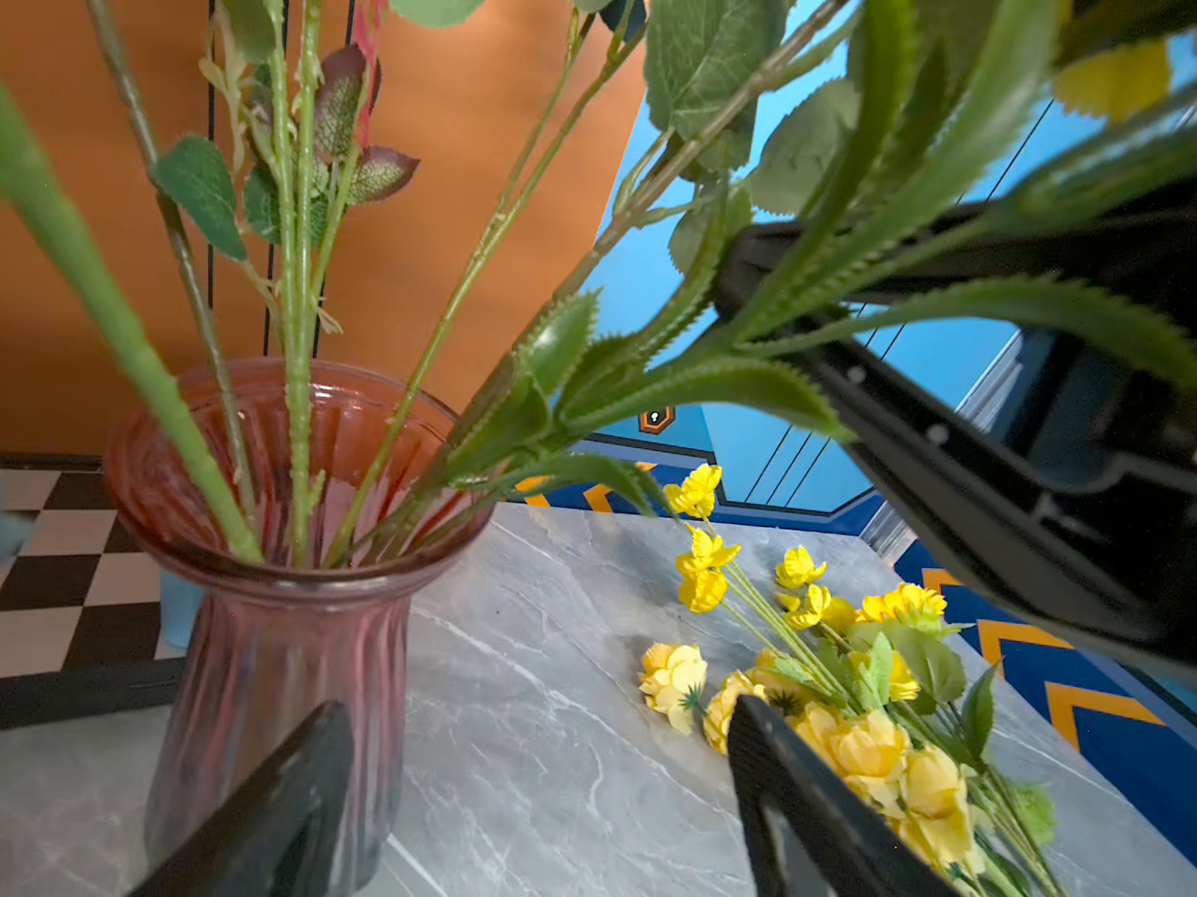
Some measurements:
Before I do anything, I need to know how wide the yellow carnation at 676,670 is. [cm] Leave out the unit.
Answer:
4.2
